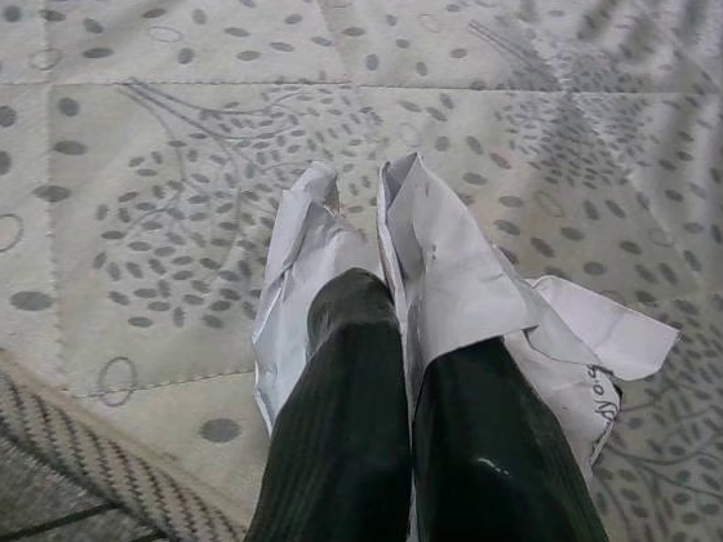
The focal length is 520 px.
1. the camera and point (239, 161) less than 0.09 m apart? Return a boolean.
false
2. Is point (628, 518) less than 0.06 m out from the lens? Return a boolean.
false
3. Say whether the crumpled white paper scrap @ (458, 281) is located less than 0.1 m from the camera that shot this. Return a boolean.
true
